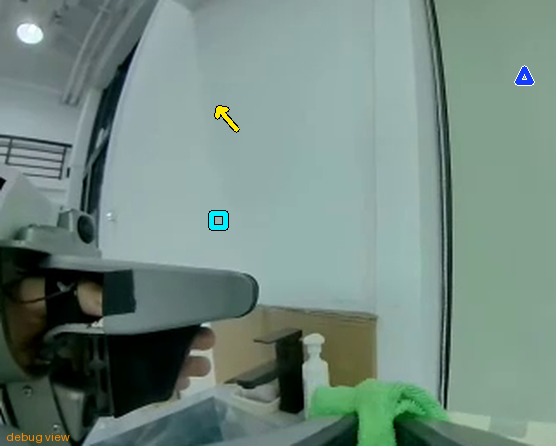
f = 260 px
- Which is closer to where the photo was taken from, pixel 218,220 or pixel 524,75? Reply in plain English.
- Should be pixel 524,75.
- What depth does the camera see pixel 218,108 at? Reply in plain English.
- Estimated at 1063 millimetres.
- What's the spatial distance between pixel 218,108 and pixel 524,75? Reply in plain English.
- Best guess: 1031 millimetres.
